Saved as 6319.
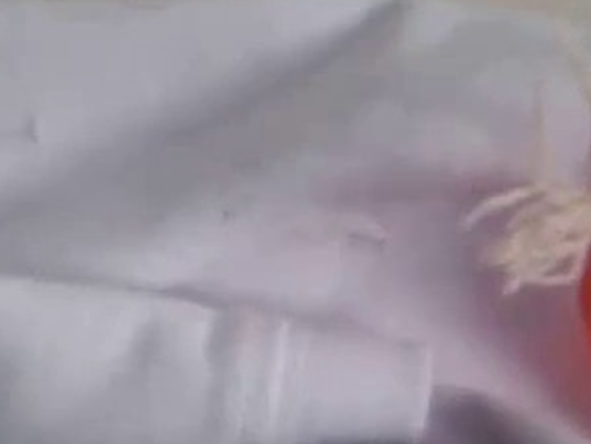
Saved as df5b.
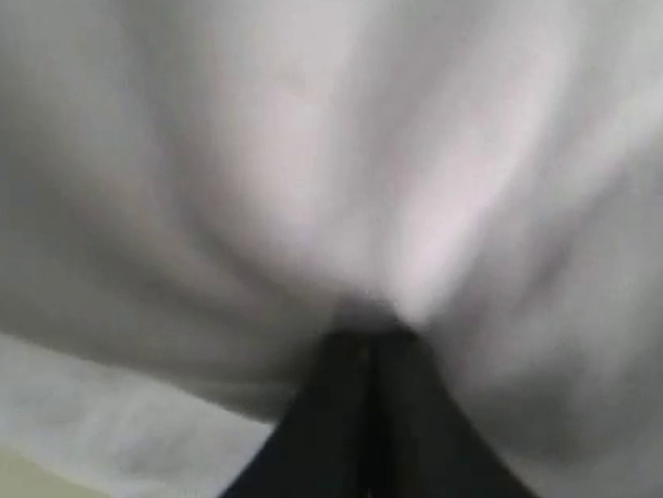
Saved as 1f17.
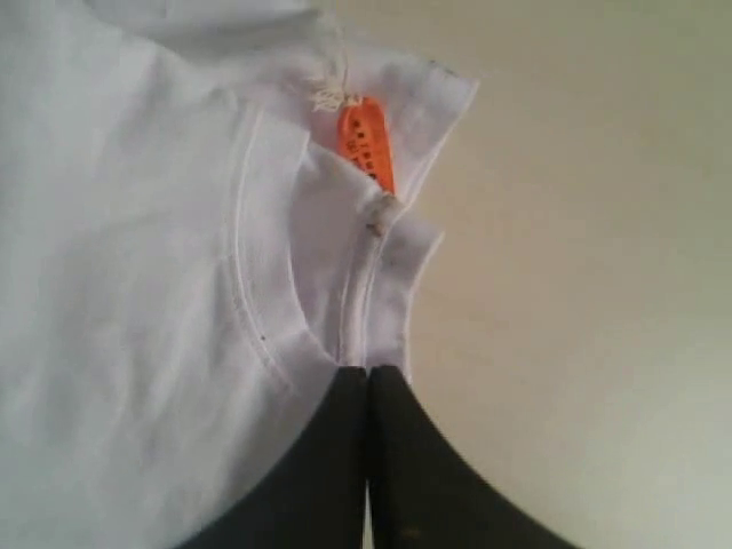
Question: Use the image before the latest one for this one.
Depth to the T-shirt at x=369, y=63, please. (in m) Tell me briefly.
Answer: Estimated at 0.102 m.

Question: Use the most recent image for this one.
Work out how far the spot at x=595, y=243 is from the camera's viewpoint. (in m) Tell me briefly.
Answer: 0.260 m.

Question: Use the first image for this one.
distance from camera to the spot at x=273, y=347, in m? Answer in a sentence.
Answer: It's about 0.115 m away.

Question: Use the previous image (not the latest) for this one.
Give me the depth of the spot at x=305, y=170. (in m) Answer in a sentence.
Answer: I'd say 0.109 m.

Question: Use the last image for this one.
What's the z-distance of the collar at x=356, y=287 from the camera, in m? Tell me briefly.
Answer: Somewhere near 0.204 m.

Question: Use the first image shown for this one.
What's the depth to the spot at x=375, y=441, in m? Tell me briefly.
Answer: Maybe 0.114 m.

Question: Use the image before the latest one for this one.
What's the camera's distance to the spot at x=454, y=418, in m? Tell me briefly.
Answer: Roughly 0.092 m from the viewpoint.

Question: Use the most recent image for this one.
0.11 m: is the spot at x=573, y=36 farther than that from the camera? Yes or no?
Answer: yes

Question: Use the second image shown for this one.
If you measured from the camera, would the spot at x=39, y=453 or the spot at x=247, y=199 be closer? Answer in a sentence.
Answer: The spot at x=247, y=199 is closest.

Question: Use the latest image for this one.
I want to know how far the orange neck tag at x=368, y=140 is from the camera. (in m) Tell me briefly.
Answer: Estimated at 0.215 m.

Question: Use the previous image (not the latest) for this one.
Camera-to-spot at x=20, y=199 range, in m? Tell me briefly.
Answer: Roughly 0.110 m from the viewpoint.

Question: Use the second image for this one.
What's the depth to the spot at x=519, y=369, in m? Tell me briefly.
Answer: About 0.122 m from the camera.

